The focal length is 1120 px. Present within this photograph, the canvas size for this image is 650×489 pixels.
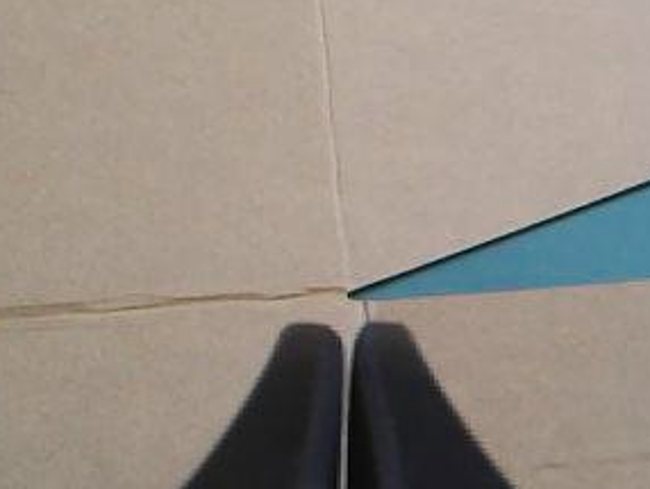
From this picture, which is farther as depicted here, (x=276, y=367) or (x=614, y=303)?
(x=614, y=303)

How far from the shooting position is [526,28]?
0.289 metres

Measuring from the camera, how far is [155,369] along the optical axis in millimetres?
245

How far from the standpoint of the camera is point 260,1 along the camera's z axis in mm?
284

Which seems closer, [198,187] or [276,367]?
[276,367]

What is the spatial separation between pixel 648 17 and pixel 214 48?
11.6 centimetres

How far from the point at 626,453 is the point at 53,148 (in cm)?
14.5

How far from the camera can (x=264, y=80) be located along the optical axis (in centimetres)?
27.5

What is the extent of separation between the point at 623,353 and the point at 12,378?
0.435 feet

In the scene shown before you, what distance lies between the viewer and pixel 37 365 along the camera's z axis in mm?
244

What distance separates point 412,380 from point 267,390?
0.013 meters

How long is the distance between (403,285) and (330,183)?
0.099ft

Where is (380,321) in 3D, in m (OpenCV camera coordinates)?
(0.012, 0.017, 0.253)

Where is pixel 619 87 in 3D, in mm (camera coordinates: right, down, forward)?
(75, -40, 284)

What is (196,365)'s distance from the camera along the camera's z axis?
9.71 inches

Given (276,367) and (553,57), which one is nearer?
(276,367)

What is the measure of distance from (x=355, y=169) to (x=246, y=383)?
5.8 cm

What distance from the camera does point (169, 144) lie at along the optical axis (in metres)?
0.267

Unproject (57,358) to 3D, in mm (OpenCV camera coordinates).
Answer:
(-57, 24, 245)

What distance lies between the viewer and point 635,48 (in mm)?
289

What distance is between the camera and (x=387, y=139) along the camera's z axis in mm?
272
